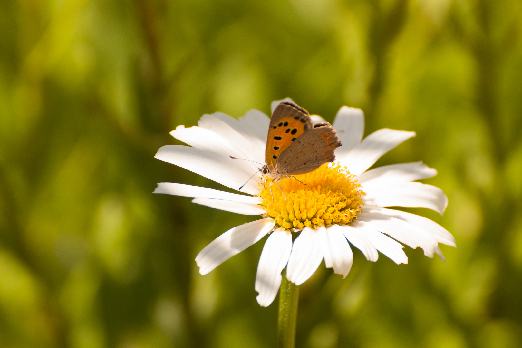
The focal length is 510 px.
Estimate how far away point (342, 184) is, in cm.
11.7
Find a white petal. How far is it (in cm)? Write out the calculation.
Pixel: (202, 193)
Edge pixels: (158, 187), (262, 200)
Size in pixels = √((262 − 158)² + (200 − 187)²) = 105 px
True size ≈ 2.1 cm
Distance from the camera = focal length × true size / size in pixels = 510 × 2.1 / 105 = 10.2 cm
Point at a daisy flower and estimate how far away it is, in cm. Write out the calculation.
Pixel: (306, 198)
Edge pixels: (158, 183), (452, 238)
Size in pixels = √((452 − 158)² + (238 − 183)²) = 299 px
True size ≈ 6.5 cm
Distance from the camera = focal length × true size / size in pixels = 510 × 6.5 / 299 = 11.1 cm
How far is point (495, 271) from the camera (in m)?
0.151
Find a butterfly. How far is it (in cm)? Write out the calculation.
Pixel: (297, 143)
Edge pixels: (267, 176), (319, 122)
Size in pixels = √((319 − 267)² + (176 − 122)²) = 75 px
True size ≈ 1.6 cm
Distance from the camera = focal length × true size / size in pixels = 510 × 1.6 / 75 = 10.9 cm
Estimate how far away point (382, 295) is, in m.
0.150
